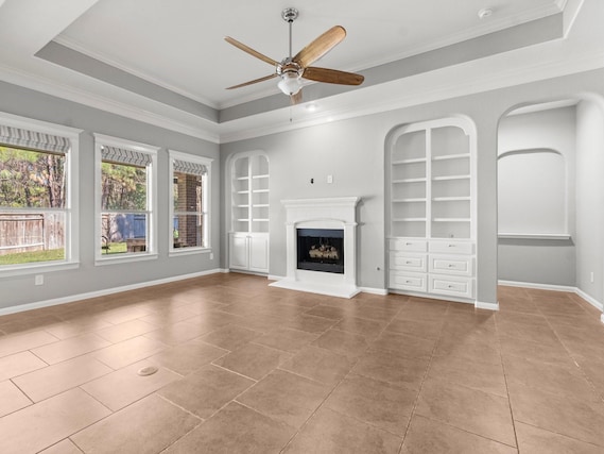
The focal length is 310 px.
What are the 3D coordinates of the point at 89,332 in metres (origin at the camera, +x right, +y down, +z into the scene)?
(-2.21, 1.10, 3.16)

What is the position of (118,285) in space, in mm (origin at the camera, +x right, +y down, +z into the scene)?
(-2951, 937, 4883)

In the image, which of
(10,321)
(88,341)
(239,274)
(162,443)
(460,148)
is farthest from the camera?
(239,274)

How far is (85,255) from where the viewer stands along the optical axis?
4454 millimetres

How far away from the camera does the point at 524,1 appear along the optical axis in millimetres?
3200

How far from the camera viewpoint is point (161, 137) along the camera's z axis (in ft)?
18.1

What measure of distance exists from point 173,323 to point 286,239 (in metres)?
2.89

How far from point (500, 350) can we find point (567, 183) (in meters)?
3.76

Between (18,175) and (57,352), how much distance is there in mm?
2636

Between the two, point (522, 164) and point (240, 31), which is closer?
point (240, 31)

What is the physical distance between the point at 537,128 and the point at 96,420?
22.0 feet

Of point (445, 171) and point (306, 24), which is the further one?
point (445, 171)

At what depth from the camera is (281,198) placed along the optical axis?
6.03 metres

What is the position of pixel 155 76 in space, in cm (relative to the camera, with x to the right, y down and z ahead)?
(-220, -226, 460)

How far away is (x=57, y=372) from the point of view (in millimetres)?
2322

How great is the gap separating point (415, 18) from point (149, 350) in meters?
4.30

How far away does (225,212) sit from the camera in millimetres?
6784

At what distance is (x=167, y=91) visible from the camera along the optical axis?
4.94m

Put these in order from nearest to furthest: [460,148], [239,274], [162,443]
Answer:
[162,443]
[460,148]
[239,274]

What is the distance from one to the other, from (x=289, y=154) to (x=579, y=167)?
15.0 feet

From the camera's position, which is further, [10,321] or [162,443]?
[10,321]

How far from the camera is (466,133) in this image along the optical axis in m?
4.51

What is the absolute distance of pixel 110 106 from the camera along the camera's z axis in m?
4.70
